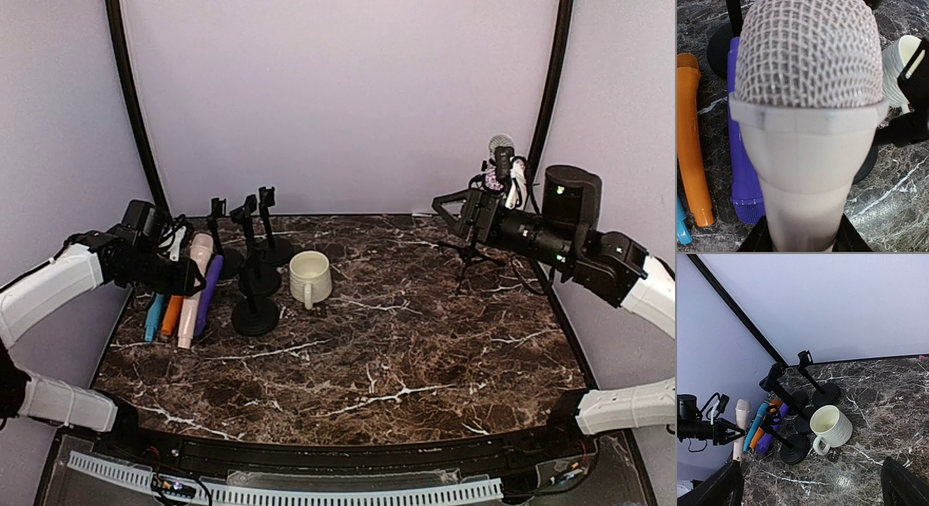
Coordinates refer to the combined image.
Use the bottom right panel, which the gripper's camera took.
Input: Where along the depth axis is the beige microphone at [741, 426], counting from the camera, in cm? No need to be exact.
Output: Close to 50 cm.
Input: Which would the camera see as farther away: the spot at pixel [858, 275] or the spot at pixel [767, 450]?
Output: The spot at pixel [767, 450], I'd say.
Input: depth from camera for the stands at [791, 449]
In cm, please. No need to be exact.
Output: Approximately 56 cm.
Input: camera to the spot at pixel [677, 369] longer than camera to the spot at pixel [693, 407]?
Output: yes
